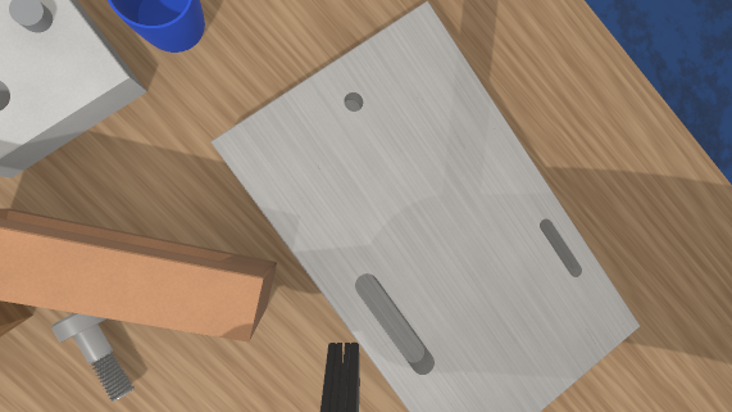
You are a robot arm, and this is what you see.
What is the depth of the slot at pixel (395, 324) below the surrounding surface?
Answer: 1.7 cm.
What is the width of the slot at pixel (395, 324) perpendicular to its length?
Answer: 1.0 cm.
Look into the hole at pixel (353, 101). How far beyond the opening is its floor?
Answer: 1.2 cm.
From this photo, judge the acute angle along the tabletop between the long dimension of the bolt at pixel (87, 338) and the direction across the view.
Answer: 63 deg.
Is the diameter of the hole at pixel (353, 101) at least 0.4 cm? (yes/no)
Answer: Yes.
